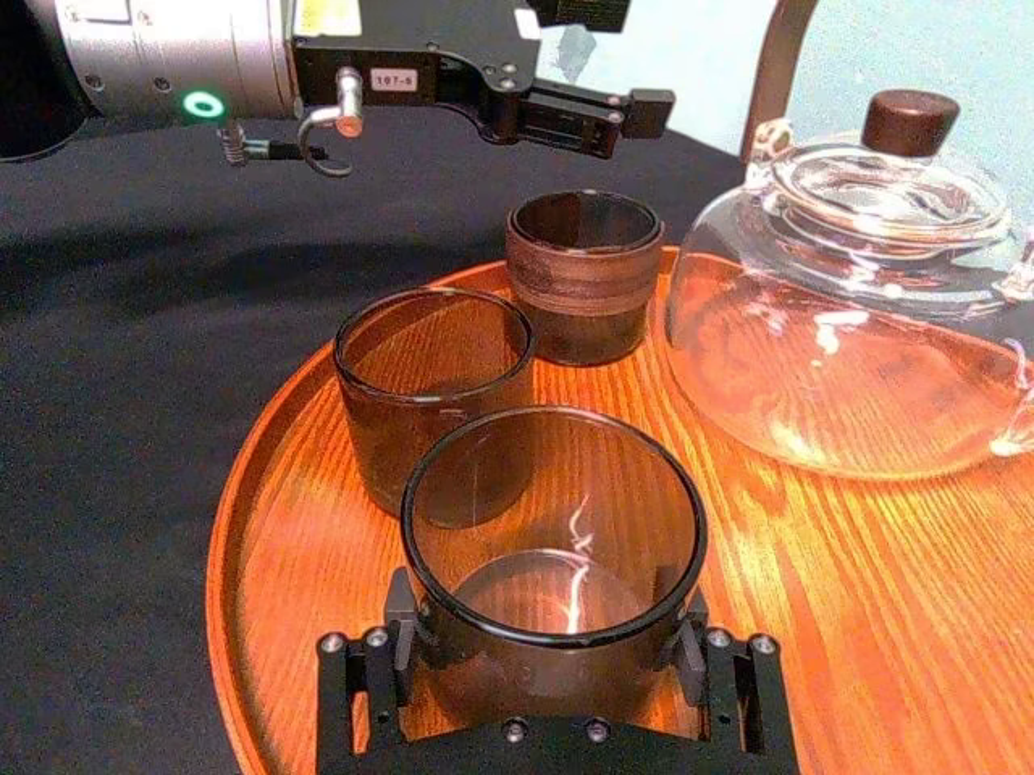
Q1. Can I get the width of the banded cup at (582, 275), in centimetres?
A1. 6.7 centimetres

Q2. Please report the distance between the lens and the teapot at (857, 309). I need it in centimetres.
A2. 20.5 centimetres

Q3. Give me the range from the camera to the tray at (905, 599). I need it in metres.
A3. 0.198 metres

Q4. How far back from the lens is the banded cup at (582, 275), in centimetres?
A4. 26.8 centimetres

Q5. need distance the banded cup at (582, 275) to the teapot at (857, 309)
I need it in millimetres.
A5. 106 millimetres

